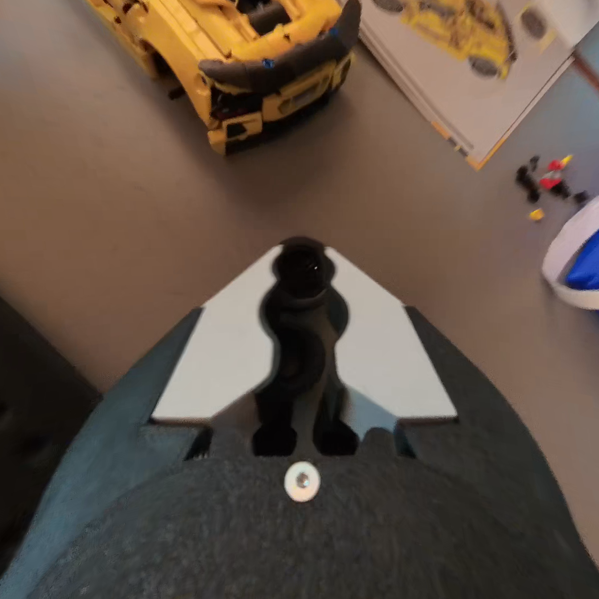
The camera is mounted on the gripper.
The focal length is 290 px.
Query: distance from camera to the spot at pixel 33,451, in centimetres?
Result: 13.3
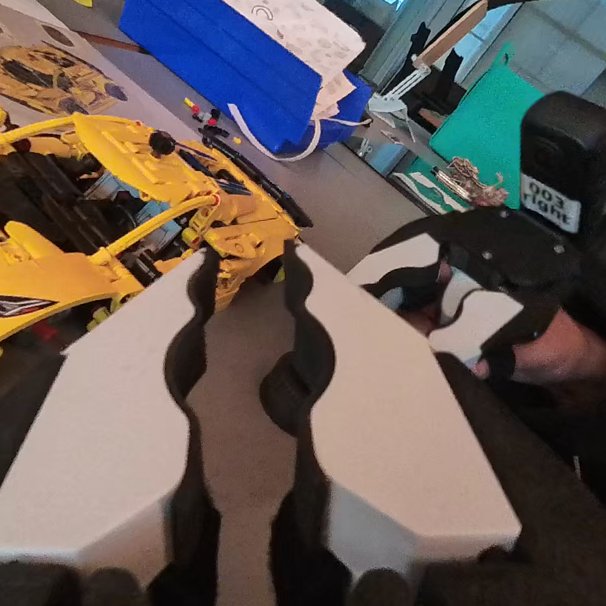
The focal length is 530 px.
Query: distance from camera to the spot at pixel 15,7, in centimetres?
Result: 48.2
